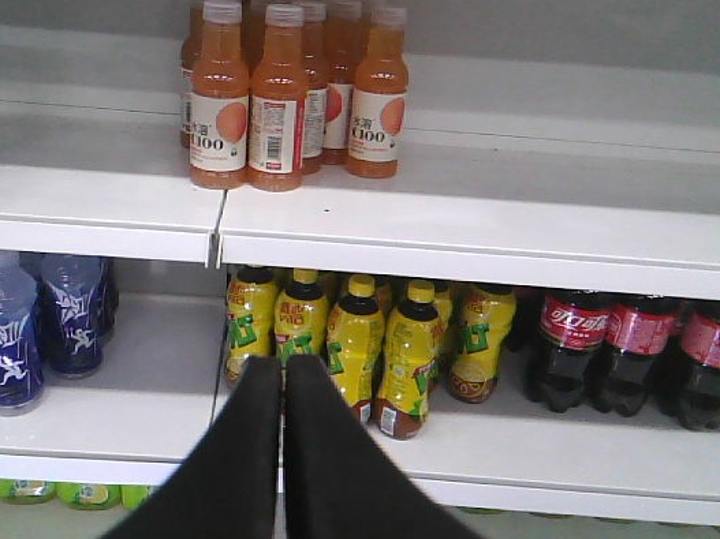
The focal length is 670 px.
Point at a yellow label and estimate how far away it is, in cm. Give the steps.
Position in the image: (354, 340)
Endpoints: (328, 353), (375, 360)
Size in pixels = √((375 - 328)² + (360 - 353)²) = 48 px
Actual size ≈ 5.7 cm
Distance from the camera = focal length × actual size / size in pixels = 670 × 5.7 / 48 = 79.6 cm
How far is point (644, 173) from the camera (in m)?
0.91
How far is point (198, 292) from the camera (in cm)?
110.9
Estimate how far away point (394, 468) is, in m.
0.08
